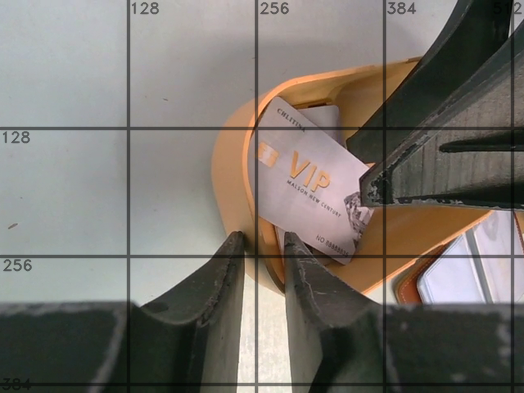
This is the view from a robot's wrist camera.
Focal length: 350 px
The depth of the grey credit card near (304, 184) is 7.0 inches.
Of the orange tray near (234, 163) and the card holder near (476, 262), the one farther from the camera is the card holder.
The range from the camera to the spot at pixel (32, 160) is 5.3 inches.
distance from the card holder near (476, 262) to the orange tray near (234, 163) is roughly 8.8 inches
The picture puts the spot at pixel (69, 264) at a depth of 5.6 inches.
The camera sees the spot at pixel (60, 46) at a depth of 5.5 inches.
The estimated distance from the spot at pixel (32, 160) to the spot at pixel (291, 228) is 4.5 inches.
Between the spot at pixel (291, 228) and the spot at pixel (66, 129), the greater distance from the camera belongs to the spot at pixel (291, 228).
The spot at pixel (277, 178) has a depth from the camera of 6.7 inches.
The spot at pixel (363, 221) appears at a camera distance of 7.7 inches.
